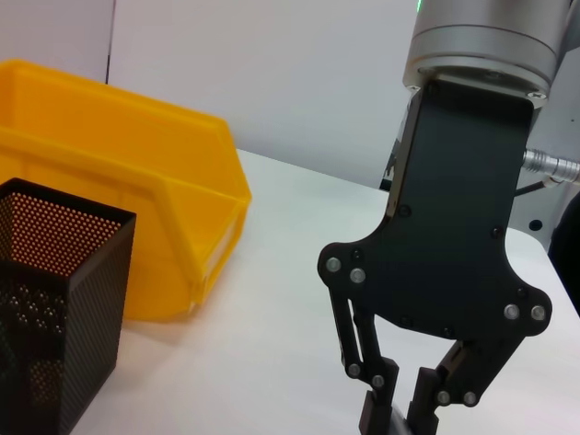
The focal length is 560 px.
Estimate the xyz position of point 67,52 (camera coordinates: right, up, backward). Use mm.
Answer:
(-256, 190, -650)

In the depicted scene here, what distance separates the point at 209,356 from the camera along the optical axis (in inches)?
15.05

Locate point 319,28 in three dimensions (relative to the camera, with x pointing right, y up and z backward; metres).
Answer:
(0.038, 0.242, -0.723)

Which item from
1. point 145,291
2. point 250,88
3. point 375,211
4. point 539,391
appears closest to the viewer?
point 145,291

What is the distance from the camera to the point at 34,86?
462 millimetres

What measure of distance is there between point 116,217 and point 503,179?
0.203 meters

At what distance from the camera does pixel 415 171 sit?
193mm

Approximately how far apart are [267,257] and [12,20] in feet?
1.078

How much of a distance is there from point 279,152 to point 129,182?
47.3 centimetres

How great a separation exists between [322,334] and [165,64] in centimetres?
47.7

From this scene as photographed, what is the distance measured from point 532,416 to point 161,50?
23.84 inches

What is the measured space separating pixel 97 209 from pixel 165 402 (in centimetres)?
12.4

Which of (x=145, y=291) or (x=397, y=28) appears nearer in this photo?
(x=145, y=291)

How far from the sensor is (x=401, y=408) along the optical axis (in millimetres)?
383

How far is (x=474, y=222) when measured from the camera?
7.64 inches

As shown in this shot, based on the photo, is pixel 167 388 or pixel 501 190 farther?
pixel 167 388

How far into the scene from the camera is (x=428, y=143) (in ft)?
0.630

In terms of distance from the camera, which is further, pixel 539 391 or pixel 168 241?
pixel 539 391

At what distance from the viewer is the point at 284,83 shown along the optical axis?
75.5cm

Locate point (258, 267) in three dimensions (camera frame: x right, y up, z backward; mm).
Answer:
(-28, -45, -501)

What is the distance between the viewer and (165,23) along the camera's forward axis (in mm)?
732

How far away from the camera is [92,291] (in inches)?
10.72

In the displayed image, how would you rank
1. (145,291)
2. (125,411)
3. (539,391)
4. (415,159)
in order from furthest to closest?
(539,391)
(145,291)
(125,411)
(415,159)
